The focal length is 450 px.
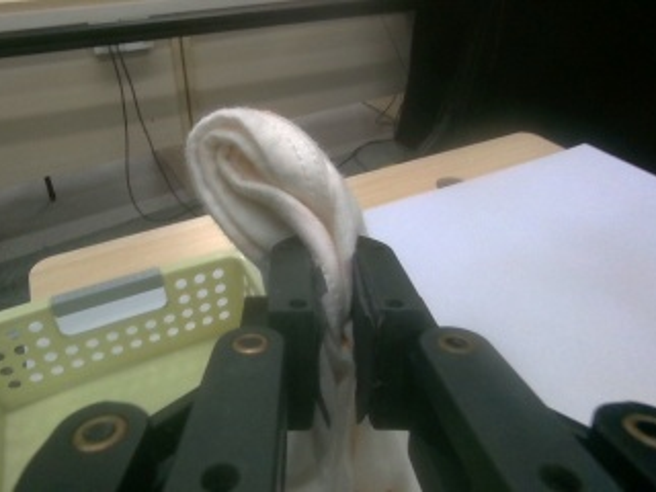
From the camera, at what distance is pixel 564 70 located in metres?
1.207

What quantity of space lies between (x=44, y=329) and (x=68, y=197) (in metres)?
1.513

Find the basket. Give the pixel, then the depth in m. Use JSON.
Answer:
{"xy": [13, 378], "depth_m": 0.301}

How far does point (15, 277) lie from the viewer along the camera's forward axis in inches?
49.51

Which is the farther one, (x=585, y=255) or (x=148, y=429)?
(x=585, y=255)

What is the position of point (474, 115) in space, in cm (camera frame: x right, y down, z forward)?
(49.1, -44.1, 155.5)

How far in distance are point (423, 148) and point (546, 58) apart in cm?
60.7

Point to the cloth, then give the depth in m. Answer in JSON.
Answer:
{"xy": [285, 193], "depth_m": 0.111}

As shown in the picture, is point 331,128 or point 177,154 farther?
point 331,128

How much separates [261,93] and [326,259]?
1.619 m

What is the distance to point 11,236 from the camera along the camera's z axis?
1.397 meters

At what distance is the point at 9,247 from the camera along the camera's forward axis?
53.43 inches

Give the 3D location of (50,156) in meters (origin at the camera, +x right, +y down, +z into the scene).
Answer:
(-0.826, -0.266, 1.245)

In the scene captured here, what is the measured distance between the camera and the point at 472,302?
0.442 meters

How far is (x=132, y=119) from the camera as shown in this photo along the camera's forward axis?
1.321m

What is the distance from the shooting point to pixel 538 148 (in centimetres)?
76.1

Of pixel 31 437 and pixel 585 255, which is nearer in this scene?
pixel 31 437

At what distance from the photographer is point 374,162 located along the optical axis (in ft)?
6.312

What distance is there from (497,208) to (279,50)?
4.034ft
